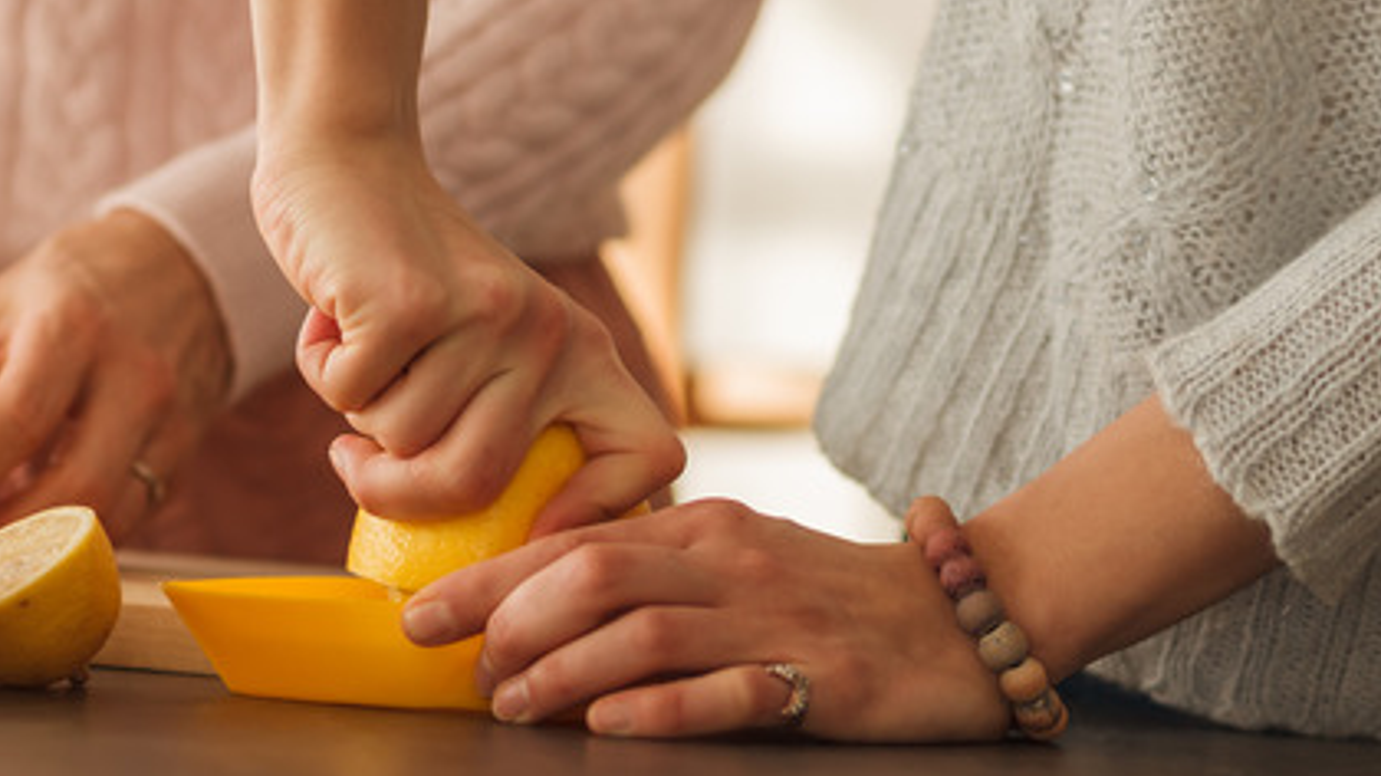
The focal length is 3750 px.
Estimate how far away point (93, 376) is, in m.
1.107
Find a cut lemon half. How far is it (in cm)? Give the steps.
Location: (468, 531)
Opposite edges: (360, 577), (583, 458)
Size in the image = √((583 − 360)² + (577 − 458)²) = 253 px
Real size ≈ 6.1 cm
Depth = focal length × real size ÷ size in the image = 3750 × 6.1 ÷ 253 = 90.4 cm
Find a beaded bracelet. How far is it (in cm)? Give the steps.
Location: (988, 619)
Opposite edges: (919, 498), (1050, 738)
Size in the image = √((1050 − 919)² + (738 − 498)²) = 273 px
Real size ≈ 6.5 cm
Depth = focal length × real size ÷ size in the image = 3750 × 6.5 ÷ 273 = 89.3 cm
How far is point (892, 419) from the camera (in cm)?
107.0
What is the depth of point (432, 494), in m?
0.884
